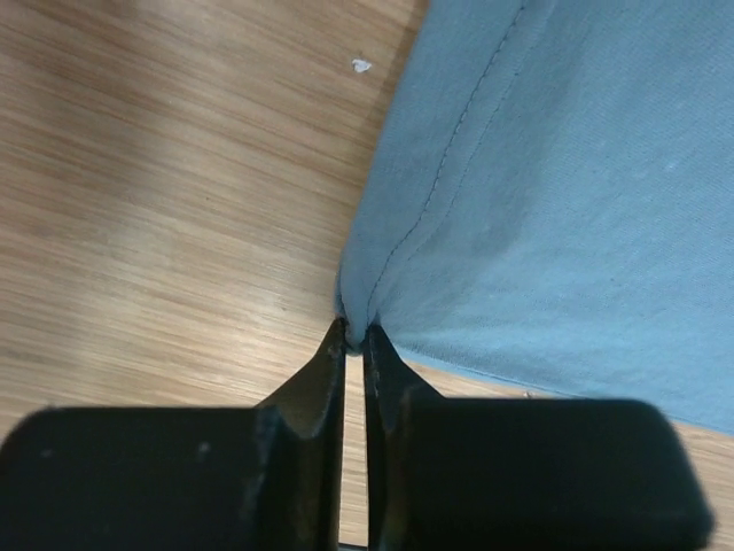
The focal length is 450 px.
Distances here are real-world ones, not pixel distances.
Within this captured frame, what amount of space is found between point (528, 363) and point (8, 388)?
205 mm

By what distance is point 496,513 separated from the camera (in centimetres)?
2.9

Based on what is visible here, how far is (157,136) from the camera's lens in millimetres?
104

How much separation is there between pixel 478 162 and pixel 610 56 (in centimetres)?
3.3

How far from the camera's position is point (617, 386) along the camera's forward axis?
0.173 m

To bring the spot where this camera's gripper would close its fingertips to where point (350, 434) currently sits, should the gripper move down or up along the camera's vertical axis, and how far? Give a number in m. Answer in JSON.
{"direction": "down", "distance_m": 0.052}

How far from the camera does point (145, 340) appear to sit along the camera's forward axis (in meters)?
0.157

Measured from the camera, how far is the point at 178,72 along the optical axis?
0.094 m

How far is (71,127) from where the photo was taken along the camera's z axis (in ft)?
0.337

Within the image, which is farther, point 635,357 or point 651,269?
point 635,357

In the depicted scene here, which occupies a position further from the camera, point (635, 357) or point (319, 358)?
point (635, 357)

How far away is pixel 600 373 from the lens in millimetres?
168

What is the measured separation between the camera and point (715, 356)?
16.0cm

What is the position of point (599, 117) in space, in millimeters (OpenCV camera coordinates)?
(52, -36, 100)

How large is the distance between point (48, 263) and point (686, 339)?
207 millimetres

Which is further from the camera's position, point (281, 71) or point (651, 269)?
point (651, 269)

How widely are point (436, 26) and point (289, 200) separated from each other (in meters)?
0.053

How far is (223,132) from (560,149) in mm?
79

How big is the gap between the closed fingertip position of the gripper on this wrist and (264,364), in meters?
0.041

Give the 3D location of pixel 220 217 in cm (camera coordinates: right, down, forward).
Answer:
(-3.9, -1.6, 12.0)

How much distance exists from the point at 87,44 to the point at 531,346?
0.493ft

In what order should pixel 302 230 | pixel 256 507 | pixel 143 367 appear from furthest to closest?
pixel 143 367
pixel 302 230
pixel 256 507

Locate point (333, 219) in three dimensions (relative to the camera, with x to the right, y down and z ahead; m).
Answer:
(-0.009, -0.015, 0.120)

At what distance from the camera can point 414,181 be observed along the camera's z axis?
0.366 ft

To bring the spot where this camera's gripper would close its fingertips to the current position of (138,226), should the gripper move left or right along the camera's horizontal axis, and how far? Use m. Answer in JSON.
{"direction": "left", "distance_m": 0.060}

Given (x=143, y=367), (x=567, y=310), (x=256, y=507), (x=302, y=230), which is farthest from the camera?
(x=143, y=367)

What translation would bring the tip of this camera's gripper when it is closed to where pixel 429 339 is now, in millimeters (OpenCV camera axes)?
(24, 3, 4)
